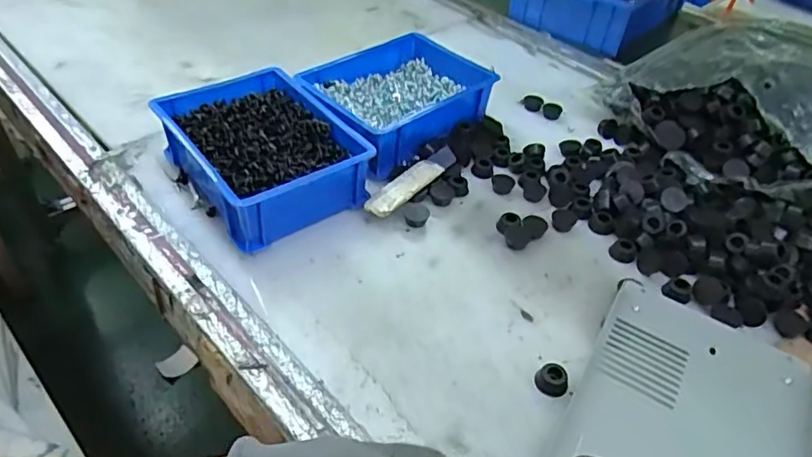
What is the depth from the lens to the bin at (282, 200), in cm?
57.1
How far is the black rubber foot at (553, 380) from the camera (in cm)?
43.4
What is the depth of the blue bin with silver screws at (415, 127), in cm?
66.5
